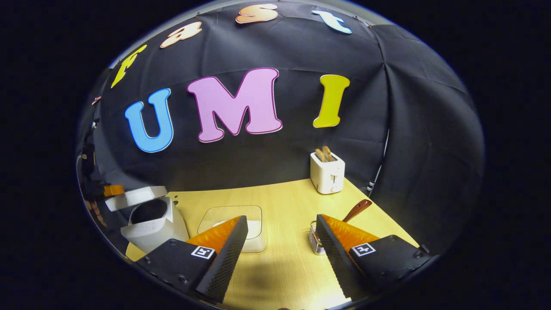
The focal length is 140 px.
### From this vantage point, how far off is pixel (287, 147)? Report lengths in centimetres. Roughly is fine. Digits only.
63

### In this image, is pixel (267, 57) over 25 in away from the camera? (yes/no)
no

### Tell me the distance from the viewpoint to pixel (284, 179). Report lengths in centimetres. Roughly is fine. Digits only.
73

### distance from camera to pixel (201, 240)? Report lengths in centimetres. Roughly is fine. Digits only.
8

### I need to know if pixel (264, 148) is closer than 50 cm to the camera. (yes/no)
no

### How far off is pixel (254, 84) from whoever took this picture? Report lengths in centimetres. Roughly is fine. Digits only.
44

